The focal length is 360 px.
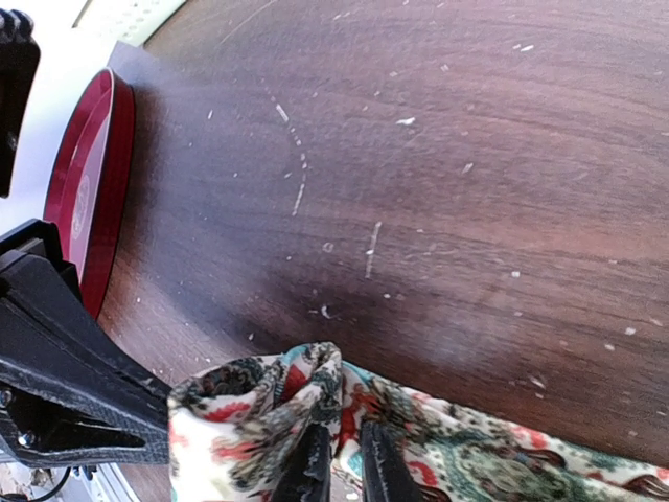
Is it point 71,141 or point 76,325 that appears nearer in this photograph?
point 76,325

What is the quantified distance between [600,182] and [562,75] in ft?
0.114

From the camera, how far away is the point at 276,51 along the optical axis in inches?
6.16

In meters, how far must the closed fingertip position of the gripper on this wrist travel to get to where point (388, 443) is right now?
0.019

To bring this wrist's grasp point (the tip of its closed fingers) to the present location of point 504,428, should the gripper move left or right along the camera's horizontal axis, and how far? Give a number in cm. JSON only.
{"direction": "right", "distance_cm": 4.3}

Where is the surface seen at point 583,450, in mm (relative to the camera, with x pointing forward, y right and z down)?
(67, 63, 52)

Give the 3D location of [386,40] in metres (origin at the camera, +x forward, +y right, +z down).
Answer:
(0.120, 0.018, -0.080)

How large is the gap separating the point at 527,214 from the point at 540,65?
0.158ft

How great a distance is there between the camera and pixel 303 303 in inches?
5.02

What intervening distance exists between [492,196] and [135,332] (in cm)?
22.3

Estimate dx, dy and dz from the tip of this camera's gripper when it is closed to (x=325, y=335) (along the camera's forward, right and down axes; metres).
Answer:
(0.028, -0.006, -0.025)

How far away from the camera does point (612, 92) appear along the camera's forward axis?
0.243 ft

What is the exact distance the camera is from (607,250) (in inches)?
2.91

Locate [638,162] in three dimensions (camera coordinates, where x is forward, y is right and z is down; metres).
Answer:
(0.070, 0.080, -0.023)

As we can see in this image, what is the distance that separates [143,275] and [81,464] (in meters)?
0.140

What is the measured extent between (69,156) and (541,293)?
1.709 feet

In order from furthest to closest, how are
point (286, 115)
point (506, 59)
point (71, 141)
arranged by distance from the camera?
1. point (71, 141)
2. point (286, 115)
3. point (506, 59)

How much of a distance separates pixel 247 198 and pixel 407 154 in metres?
0.075

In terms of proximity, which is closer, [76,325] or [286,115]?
[76,325]

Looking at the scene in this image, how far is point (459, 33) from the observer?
0.339ft

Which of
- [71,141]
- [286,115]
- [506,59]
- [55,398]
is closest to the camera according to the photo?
[55,398]

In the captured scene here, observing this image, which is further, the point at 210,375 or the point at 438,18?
the point at 438,18

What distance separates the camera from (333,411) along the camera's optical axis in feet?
0.291

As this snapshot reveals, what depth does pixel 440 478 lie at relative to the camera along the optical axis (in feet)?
0.271

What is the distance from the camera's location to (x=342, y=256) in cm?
12.0

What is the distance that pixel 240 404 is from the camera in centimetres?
7.1

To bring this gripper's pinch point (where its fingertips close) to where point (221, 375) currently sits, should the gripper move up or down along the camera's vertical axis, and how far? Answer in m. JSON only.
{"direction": "up", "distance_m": 0.023}
